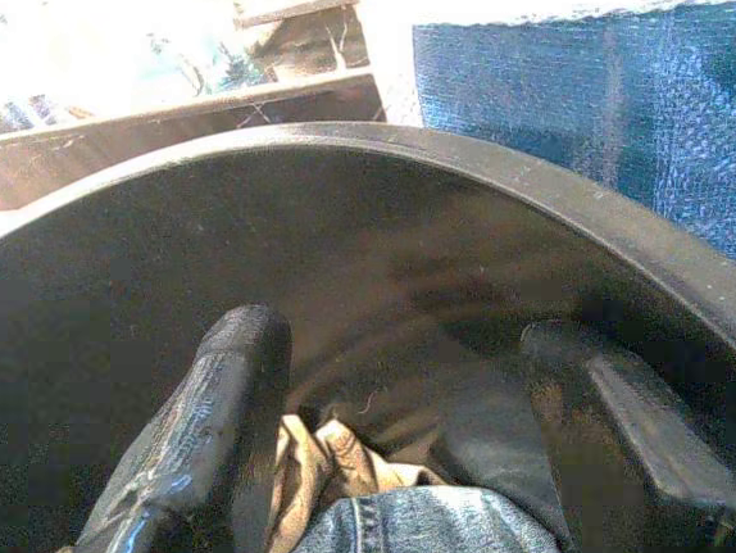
Question: What is the depth value of the spot at <313, 184>? Tell me briefly.
Answer: The depth of the spot at <313, 184> is 148 mm.

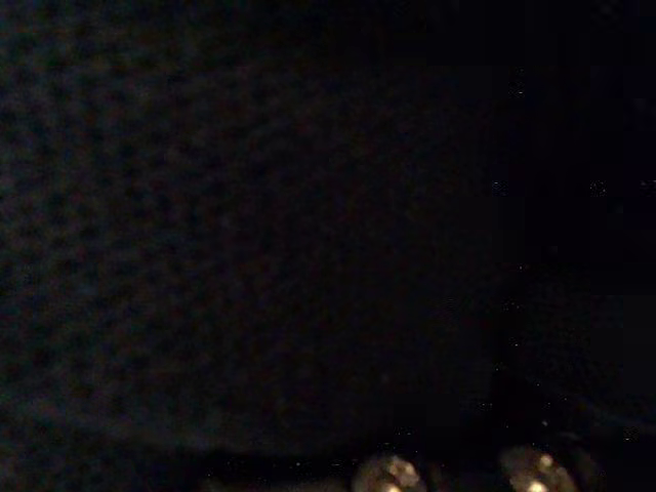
Question: What is the depth value of the spot at <311, 323>? Tell me briefly.
Answer: The depth of the spot at <311, 323> is 80 mm.

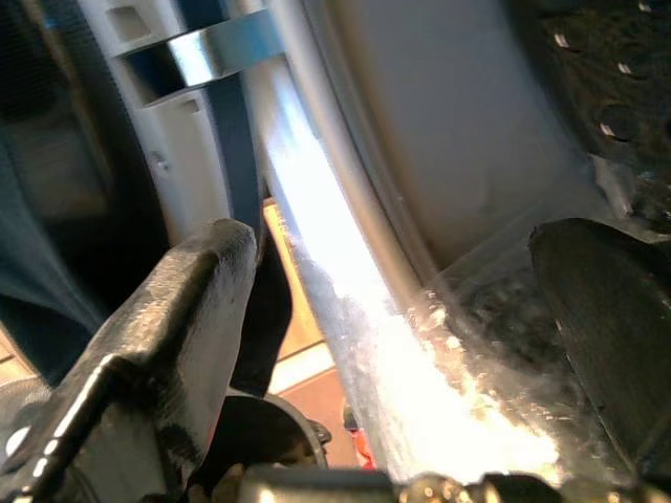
Question: What is the depth value of the spot at <121, 464>? Tell me briefly.
Answer: The depth of the spot at <121, 464> is 55 mm.

